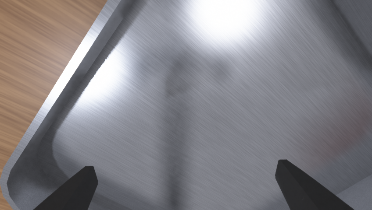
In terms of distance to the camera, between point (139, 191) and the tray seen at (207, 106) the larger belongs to point (139, 191).
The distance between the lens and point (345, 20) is 14.5 cm.
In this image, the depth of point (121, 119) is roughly 18.0 cm.
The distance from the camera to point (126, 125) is 18.3 cm.
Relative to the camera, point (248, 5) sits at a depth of 14.0 cm.
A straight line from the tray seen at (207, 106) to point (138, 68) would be 6.7 cm long.
